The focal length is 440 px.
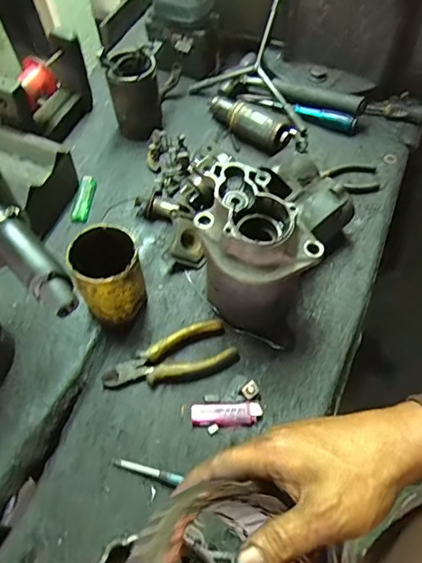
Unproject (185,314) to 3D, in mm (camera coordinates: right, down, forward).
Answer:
(-33, 43, 570)

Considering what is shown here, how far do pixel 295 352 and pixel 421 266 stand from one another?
4.447 feet

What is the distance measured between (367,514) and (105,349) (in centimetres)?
36.9

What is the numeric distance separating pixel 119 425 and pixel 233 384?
140 millimetres

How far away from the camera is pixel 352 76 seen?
0.732m

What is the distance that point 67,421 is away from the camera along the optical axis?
1.698ft

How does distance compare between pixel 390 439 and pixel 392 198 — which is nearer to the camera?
pixel 390 439

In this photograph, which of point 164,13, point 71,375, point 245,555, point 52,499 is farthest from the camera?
point 164,13

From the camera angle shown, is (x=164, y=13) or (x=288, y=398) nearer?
(x=288, y=398)

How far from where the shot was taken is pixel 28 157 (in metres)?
0.605

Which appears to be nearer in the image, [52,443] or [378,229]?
[52,443]

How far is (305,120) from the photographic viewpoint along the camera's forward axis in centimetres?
72.3

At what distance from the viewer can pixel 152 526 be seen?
0.845 ft

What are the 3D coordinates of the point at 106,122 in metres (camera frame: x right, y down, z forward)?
(-0.178, -0.269, 0.750)

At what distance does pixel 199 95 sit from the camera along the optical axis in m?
0.783

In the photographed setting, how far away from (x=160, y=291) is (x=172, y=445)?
194mm

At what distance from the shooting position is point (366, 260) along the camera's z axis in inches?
23.72

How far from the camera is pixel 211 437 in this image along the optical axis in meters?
0.503

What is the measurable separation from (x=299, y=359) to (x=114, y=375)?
221 mm

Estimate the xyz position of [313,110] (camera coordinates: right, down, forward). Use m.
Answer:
(0.166, -0.278, 0.718)

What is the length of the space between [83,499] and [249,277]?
29.0cm

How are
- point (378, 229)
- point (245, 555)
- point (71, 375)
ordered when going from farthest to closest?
1. point (378, 229)
2. point (71, 375)
3. point (245, 555)

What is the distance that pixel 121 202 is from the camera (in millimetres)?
641
